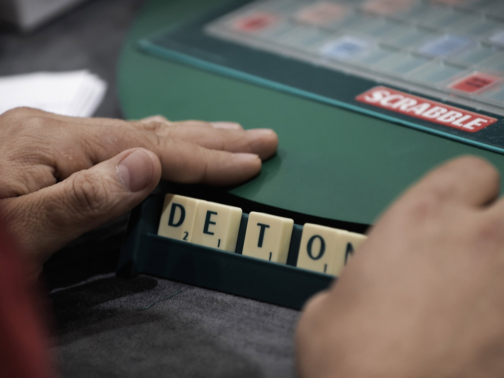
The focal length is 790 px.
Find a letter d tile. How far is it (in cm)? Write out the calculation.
Position in the image: (178, 217)
Endpoints: (172, 238), (184, 196)
Apparent size = √((184 - 172)² + (238 - 196)²) = 44 px
True size ≈ 1.8 cm
Depth = focal length × true size / apparent size = 790 × 1.8 / 44 = 32.3 cm
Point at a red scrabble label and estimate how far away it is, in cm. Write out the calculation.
Position in the image: (426, 109)
Endpoints: (357, 96), (496, 121)
Apparent size = √((496 - 357)² + (121 - 96)²) = 141 px
True size ≈ 6.9 cm
Depth = focal length × true size / apparent size = 790 × 6.9 / 141 = 38.7 cm
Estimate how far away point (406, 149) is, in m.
0.362
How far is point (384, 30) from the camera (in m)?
0.462
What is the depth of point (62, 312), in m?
0.326
